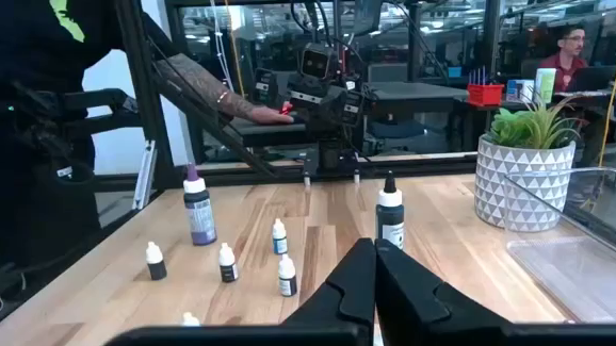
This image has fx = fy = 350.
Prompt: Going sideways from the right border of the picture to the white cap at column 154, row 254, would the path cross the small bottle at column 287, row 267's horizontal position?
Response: Yes

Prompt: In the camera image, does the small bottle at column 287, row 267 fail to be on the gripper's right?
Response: Yes

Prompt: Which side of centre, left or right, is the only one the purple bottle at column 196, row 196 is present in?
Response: Left

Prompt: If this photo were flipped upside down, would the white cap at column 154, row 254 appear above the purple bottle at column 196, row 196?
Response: Yes

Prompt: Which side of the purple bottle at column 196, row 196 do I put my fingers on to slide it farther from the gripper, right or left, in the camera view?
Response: Right

